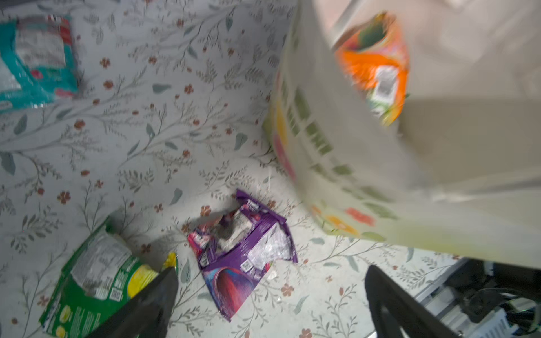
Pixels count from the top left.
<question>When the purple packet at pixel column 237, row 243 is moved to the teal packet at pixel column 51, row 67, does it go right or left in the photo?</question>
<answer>left</answer>
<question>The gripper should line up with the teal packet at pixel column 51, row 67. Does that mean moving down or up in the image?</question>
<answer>up</answer>
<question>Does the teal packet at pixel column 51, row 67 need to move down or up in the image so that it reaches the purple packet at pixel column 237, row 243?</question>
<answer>down</answer>
